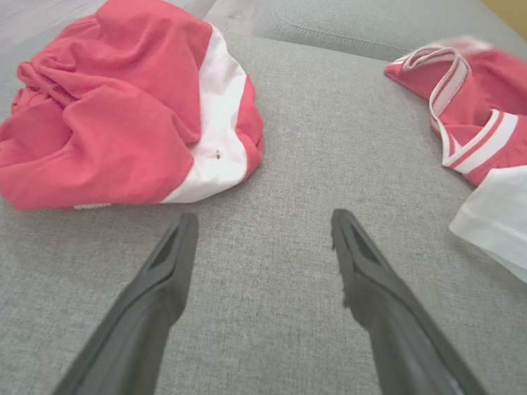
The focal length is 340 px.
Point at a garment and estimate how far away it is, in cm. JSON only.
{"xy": [131, 129], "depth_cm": 16.9}
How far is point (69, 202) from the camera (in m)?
0.151
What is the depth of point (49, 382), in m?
0.133
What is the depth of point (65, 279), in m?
0.159
